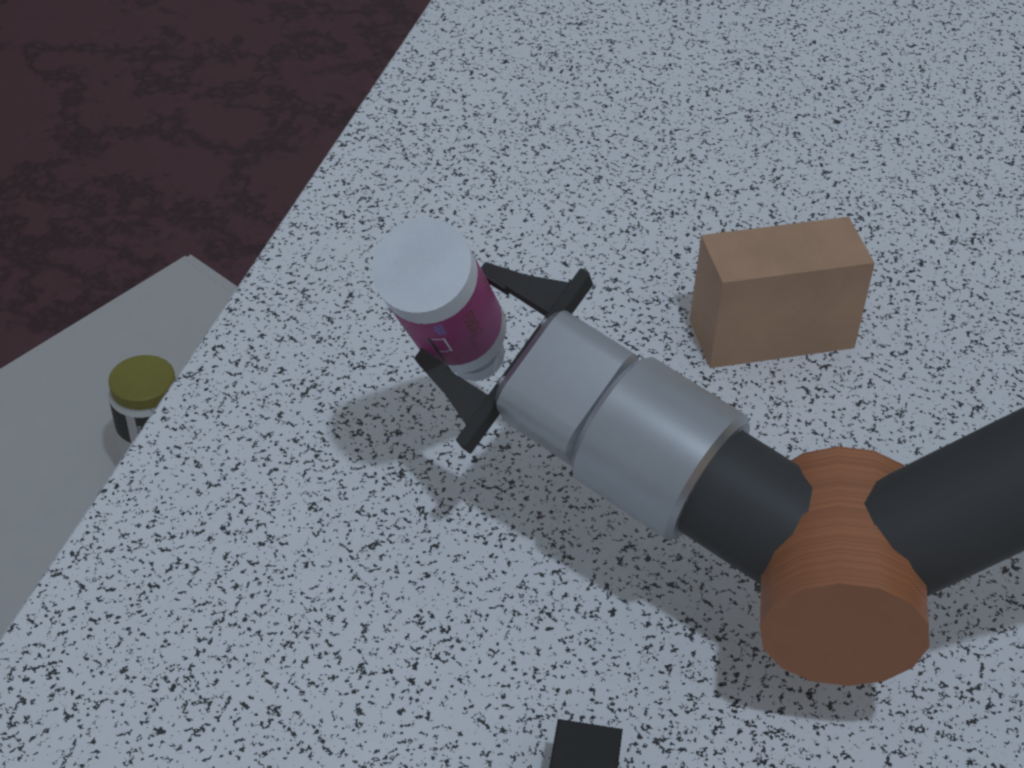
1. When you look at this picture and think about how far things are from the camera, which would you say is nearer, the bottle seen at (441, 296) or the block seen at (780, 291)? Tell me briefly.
The bottle is in front.
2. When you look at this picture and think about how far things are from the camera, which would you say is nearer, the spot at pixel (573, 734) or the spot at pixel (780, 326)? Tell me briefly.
The spot at pixel (573, 734) is in front.
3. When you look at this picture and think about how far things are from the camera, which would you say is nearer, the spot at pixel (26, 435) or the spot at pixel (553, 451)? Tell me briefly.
The spot at pixel (553, 451) is in front.
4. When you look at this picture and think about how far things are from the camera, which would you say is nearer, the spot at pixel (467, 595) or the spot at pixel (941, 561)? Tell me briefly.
The spot at pixel (941, 561) is in front.
